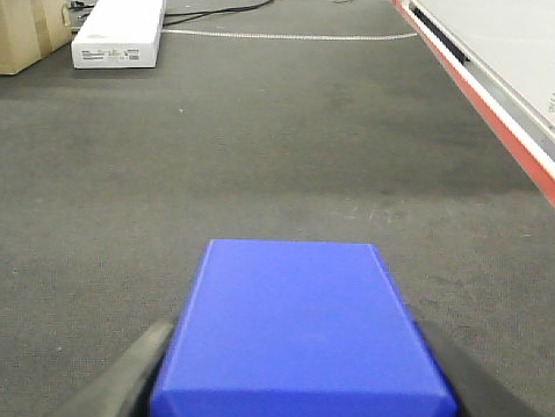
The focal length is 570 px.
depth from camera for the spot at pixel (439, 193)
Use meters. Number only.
0.654
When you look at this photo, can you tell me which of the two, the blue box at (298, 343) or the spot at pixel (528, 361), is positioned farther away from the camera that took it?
spot at pixel (528, 361)
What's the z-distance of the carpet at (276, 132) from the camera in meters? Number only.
0.805
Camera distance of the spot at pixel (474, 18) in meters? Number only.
1.070
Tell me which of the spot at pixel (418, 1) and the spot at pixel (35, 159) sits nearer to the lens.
spot at pixel (35, 159)
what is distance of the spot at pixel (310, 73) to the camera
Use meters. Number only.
1.049
